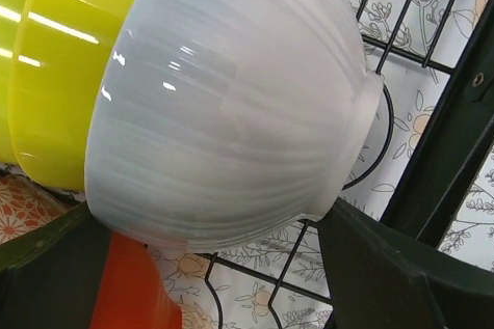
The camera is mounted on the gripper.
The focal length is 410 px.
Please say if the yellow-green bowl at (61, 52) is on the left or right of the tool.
Left, that's it.

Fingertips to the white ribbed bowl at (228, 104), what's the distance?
6.4cm away.

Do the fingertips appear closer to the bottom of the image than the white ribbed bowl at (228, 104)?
Yes.

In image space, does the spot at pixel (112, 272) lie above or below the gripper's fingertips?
In the image, the spot at pixel (112, 272) is below the gripper's fingertips.

